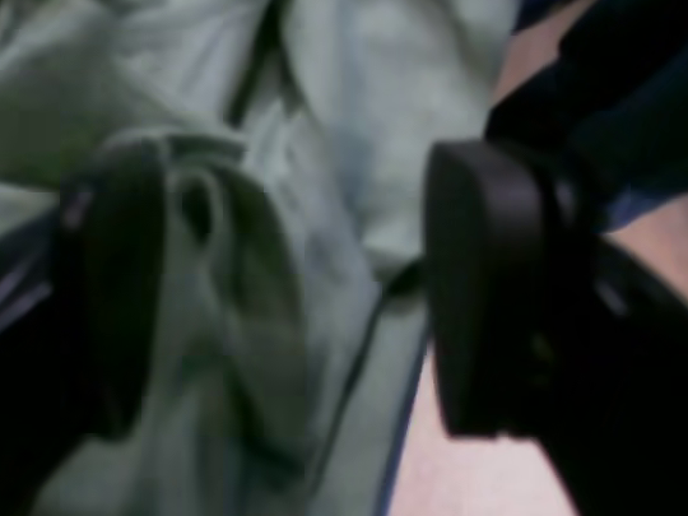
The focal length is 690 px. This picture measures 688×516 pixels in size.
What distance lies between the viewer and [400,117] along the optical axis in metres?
0.221

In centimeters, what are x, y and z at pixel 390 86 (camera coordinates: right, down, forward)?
(1.5, -5.6, 22.5)

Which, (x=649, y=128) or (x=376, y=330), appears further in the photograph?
(x=649, y=128)

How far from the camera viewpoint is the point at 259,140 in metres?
0.196

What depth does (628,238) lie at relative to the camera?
54.38 inches

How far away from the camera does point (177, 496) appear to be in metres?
0.151

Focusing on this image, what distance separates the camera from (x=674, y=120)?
70.4 cm

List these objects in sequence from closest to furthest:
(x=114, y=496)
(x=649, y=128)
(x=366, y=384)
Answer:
(x=114, y=496), (x=366, y=384), (x=649, y=128)

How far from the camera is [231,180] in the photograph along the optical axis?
0.545ft

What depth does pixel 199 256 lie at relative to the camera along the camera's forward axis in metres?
0.159

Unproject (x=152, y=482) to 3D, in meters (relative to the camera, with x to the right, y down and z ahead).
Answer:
(-0.041, 0.048, 0.148)

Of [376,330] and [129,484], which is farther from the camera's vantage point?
[376,330]

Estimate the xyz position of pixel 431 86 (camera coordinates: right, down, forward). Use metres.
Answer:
(0.029, -0.058, 0.235)

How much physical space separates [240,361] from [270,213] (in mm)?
36

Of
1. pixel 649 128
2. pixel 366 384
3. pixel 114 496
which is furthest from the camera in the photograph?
pixel 649 128

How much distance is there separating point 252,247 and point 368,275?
39 mm

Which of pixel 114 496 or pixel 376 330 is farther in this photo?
pixel 376 330

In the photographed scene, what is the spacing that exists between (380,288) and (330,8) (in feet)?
0.288

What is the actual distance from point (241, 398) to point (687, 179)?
2.357ft

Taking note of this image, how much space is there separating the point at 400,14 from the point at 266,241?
4.52 inches

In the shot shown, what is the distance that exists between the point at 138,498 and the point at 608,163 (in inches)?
29.13

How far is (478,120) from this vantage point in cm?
24.0

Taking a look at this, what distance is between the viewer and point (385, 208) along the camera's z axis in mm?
201
